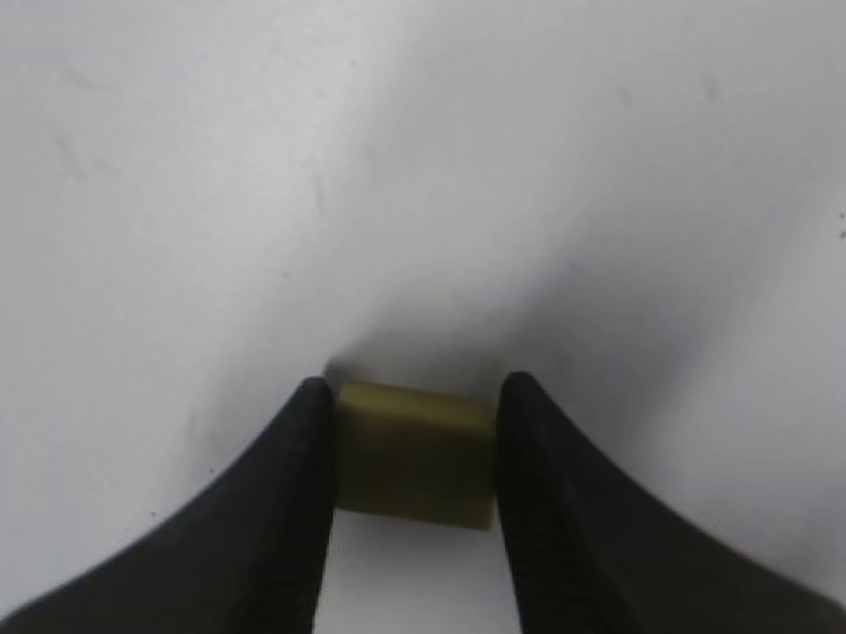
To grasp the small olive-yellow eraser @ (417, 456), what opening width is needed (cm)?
Close to 2.6 centimeters.
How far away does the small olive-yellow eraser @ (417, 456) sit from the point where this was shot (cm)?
Somewhere near 10.6 centimeters.
